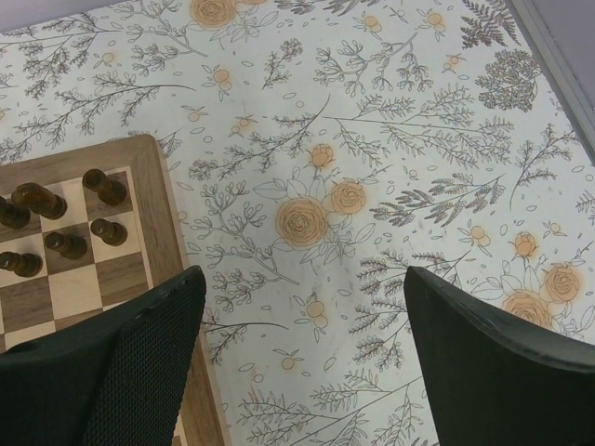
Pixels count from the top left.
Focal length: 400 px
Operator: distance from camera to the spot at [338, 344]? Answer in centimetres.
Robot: 28.6cm
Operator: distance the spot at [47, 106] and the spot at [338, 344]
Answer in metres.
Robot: 0.292m
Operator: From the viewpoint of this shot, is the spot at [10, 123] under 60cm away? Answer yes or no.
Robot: yes
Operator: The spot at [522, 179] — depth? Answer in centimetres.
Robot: 31.9cm
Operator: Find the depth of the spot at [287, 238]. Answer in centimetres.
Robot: 30.3cm
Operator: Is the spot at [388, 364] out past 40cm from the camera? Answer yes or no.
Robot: no
